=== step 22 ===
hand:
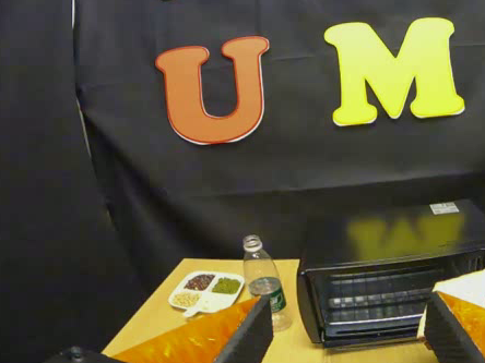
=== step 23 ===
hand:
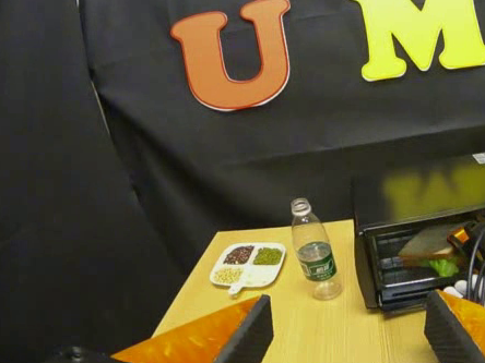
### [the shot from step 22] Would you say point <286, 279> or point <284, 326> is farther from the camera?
Point <286, 279>

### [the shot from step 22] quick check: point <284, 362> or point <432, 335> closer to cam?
Point <432, 335>

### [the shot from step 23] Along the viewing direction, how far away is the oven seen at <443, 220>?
15.4 in

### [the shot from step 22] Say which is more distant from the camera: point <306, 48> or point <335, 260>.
Point <306, 48>

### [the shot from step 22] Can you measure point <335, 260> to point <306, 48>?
23.0 in

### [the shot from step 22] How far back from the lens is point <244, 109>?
33.4 in

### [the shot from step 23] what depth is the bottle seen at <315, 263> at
21.1 in

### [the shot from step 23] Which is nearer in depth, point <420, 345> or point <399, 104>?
Point <420, 345>

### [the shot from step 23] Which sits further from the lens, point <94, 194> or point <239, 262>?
Point <94, 194>

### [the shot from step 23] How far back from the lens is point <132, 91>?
35.1 in

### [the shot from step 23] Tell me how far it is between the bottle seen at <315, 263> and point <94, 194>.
24.6 in

